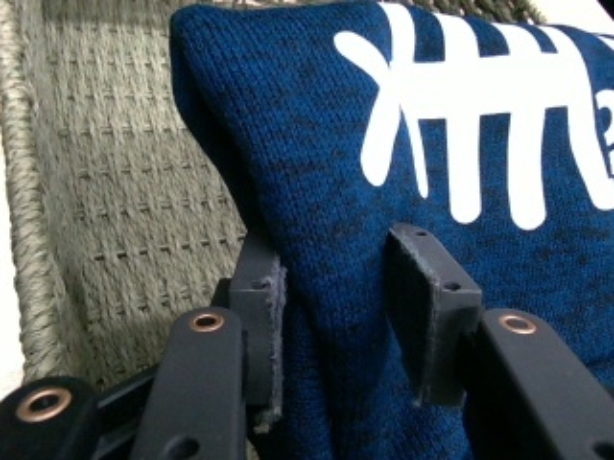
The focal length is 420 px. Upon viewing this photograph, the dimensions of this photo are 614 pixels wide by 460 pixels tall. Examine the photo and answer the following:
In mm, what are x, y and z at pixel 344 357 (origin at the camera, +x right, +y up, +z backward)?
(8, -27, -90)

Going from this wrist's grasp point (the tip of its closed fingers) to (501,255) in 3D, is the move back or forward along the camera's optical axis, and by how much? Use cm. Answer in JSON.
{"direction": "forward", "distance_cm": 3.1}

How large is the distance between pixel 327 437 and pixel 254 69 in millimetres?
81

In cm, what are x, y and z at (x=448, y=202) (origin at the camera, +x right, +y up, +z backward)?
(4.7, 0.9, -13.9)

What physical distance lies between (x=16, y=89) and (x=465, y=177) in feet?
0.432

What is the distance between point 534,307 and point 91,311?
187 millimetres

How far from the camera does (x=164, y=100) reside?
0.842 feet

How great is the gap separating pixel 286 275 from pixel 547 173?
0.114 m

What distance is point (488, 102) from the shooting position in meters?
0.146

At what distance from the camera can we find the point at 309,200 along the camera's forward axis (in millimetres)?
86

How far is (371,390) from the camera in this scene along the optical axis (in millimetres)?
93

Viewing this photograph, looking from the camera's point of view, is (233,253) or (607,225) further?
(233,253)

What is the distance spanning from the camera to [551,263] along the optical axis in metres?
0.148

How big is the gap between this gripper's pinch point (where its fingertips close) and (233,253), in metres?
0.126

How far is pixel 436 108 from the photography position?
0.139 meters

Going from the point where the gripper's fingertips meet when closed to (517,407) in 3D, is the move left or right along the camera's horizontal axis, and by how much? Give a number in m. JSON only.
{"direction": "right", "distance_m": 0.020}

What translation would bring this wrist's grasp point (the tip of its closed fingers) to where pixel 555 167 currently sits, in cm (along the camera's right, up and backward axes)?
(8.2, 3.0, -3.8)

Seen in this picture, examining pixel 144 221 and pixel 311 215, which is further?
pixel 144 221

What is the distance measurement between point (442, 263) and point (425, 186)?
0.162 ft

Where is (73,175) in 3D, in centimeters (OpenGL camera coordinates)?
(-12.3, 2.9, -21.6)

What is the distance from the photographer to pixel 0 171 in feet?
0.690

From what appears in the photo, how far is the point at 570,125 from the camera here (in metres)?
0.155

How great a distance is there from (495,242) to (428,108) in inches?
2.02

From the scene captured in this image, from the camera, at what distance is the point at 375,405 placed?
94mm

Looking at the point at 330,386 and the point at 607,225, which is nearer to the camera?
the point at 330,386

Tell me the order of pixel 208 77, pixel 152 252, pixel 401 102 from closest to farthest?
pixel 208 77
pixel 401 102
pixel 152 252

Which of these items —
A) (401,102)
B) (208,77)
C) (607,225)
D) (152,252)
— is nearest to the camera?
(208,77)
